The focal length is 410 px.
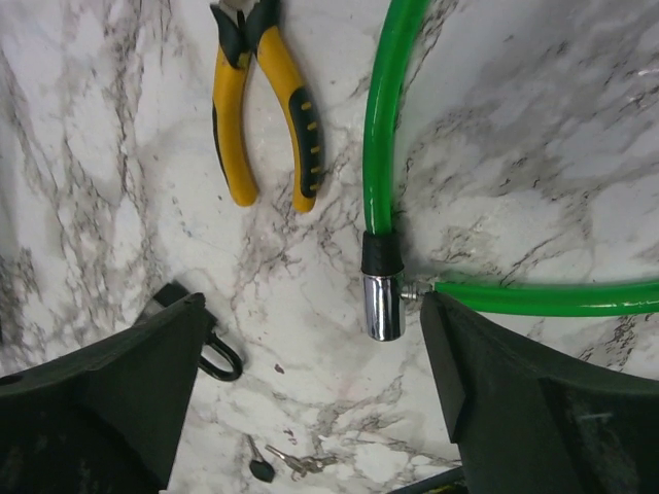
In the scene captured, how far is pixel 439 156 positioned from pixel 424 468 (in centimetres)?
23.9

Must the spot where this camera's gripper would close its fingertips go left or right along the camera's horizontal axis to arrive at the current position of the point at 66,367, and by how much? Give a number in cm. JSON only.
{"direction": "left", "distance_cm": 5.0}

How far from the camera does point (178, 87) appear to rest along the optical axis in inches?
8.49

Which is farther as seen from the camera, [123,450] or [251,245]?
[251,245]

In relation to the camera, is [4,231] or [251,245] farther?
[4,231]

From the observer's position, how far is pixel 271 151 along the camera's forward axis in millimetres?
213

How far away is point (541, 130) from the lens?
0.526 ft

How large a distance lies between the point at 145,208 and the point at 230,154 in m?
0.101

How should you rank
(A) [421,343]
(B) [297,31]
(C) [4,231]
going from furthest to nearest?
1. (C) [4,231]
2. (A) [421,343]
3. (B) [297,31]

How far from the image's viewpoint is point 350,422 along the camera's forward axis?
1.007ft

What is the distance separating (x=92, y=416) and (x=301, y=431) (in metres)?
0.290

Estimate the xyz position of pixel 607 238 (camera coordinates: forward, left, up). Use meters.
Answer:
(0.171, -0.117, 0.005)

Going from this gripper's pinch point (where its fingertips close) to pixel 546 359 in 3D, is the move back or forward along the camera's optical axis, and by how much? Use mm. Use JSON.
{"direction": "back", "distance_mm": 67}

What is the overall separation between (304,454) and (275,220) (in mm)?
233

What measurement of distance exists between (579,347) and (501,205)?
0.285 feet

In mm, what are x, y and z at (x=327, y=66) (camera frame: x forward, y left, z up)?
(180, 2, 82)

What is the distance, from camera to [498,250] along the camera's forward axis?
192mm

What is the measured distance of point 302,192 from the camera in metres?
0.199

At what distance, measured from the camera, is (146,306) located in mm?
289

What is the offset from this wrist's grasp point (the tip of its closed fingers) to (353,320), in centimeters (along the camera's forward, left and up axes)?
(10.2, -1.9, -2.4)

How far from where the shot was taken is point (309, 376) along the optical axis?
0.975ft

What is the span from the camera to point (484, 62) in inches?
6.14

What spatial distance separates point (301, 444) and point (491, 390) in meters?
0.305

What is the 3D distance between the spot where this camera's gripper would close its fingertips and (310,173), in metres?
0.072

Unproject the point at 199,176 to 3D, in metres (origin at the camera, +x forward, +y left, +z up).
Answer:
(0.241, 0.080, 0.044)

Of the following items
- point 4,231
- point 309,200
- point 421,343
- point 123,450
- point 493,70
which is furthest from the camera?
point 4,231
